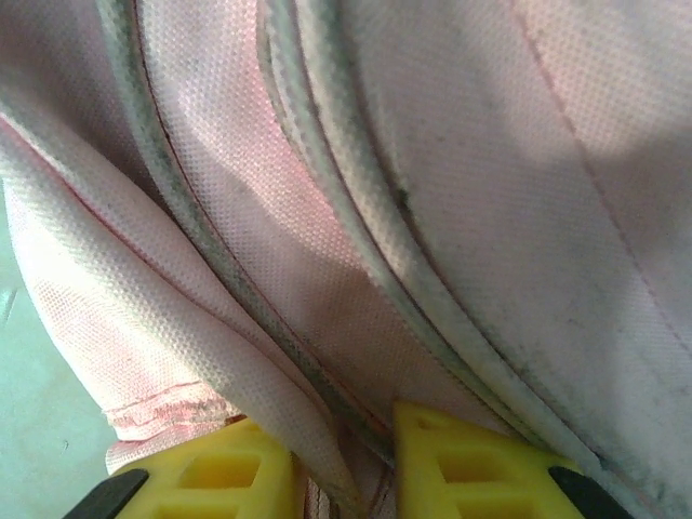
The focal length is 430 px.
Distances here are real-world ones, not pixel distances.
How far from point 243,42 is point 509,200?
0.053m

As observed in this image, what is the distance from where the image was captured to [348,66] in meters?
0.065

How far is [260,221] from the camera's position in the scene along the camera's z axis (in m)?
0.082

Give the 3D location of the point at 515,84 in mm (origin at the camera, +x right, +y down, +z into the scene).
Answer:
(29, -31, 72)

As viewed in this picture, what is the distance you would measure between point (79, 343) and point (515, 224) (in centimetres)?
9.4

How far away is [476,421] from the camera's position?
0.290ft

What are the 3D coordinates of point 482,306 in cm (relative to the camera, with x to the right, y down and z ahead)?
(2.5, 0.8, 7.7)

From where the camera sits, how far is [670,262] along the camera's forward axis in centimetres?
7.8

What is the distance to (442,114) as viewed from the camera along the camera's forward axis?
0.232 ft

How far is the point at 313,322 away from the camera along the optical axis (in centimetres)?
8.7

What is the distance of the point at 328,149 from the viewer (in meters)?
0.071

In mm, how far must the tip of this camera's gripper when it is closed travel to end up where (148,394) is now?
45

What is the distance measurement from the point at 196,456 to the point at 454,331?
0.158 ft

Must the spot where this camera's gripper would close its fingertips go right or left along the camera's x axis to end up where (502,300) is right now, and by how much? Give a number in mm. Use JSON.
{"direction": "right", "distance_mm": 28}

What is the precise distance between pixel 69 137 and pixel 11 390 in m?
0.072

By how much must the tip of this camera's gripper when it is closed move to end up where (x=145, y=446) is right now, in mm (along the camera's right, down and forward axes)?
(-47, 7, 4)

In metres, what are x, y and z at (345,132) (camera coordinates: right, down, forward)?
(0.000, -0.021, 0.069)

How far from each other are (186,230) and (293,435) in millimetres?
43

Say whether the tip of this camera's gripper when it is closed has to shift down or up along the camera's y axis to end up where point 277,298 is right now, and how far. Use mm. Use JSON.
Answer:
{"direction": "up", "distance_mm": 28}

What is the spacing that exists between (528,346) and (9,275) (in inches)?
4.65

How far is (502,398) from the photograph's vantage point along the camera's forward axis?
0.080m

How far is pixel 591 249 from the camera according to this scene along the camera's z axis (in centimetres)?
7.9
